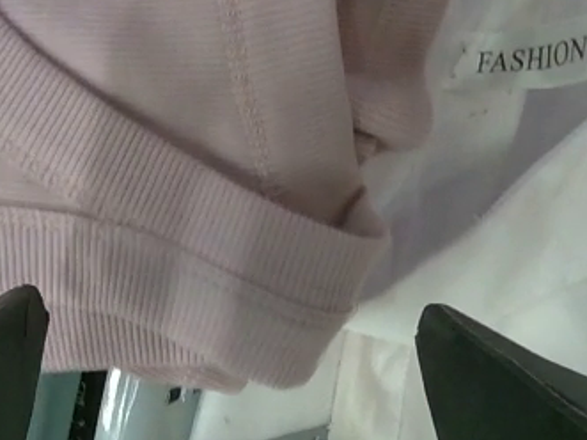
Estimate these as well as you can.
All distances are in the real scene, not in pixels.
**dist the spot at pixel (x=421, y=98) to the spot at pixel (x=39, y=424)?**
Roughly 19.6 cm in a straight line.

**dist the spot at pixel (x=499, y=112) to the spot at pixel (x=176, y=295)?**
Roughly 9.9 cm in a straight line.

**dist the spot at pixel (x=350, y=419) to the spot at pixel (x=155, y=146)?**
Roughly 12.6 cm in a straight line.

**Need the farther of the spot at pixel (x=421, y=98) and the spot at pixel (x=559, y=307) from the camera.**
That's the spot at pixel (x=559, y=307).

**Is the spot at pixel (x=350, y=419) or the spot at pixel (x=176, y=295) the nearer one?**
Should be the spot at pixel (x=176, y=295).

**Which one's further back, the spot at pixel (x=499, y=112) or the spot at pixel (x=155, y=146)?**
I'd go with the spot at pixel (x=499, y=112).

